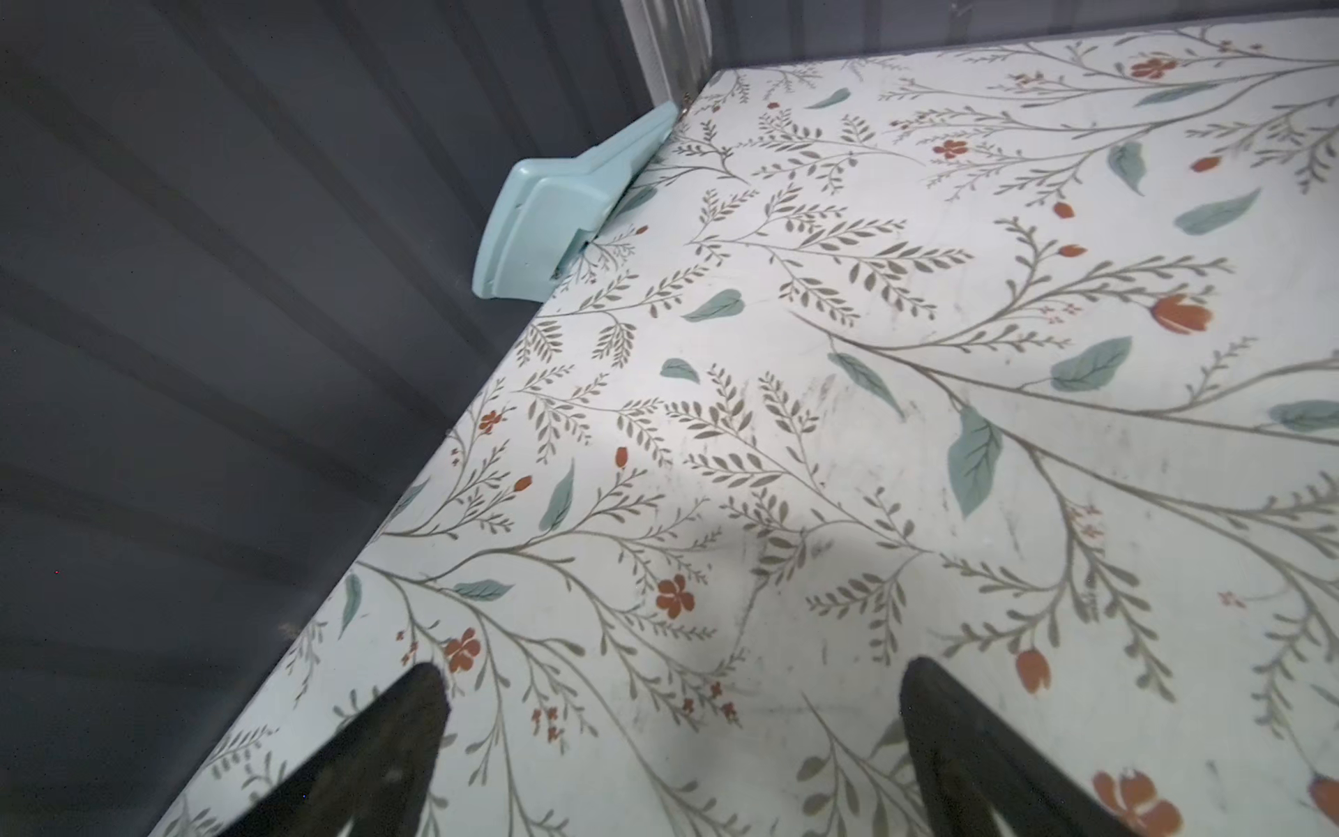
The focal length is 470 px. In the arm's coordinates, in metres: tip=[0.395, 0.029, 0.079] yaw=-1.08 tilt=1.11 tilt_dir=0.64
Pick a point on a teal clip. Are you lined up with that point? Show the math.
Teal clip: pixel (558, 211)
Spot straight below the gripper: (731, 717)
Error right in the image ≈ -0.070 m
Error up in the image ≈ 0.226 m
Image right, in the arm's axes = (cos(yaw), sin(yaw)) = (cos(-1.08), sin(-1.08)) = (0.471, -0.882)
Image up, in the arm's axes = (-sin(yaw), cos(yaw)) = (0.882, 0.471)
Move = error right · image right + error up · image up = -0.070 · (0.471, -0.882) + 0.226 · (0.882, 0.471) = (0.166, 0.168) m
Target = tip + move = (0.395, 0.029) + (0.166, 0.168) = (0.561, 0.197) m
Length of the move = √(0.166² + 0.168²) = 0.236 m
Lined up (within 0.02 m)? 0.236 ≥ 0.02, so no
